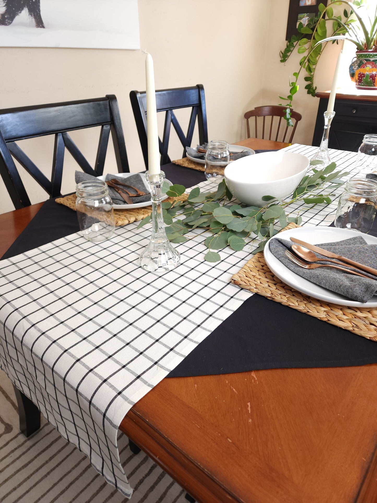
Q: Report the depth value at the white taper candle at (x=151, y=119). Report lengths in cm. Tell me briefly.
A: Depth: 80.2 cm.
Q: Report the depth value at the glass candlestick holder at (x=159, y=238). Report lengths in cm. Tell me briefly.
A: Depth: 92.4 cm.
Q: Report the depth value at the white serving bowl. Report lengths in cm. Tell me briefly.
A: Depth: 125.0 cm.
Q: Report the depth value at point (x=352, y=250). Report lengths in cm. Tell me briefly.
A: Depth: 89.7 cm.
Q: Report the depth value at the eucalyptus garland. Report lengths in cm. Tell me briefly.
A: Depth: 109.1 cm.
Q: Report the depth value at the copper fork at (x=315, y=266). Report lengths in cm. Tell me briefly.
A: Depth: 86.9 cm.
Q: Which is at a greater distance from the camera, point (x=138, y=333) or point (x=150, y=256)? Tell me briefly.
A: Looks like point (x=150, y=256).
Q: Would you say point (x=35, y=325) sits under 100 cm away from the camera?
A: Yes
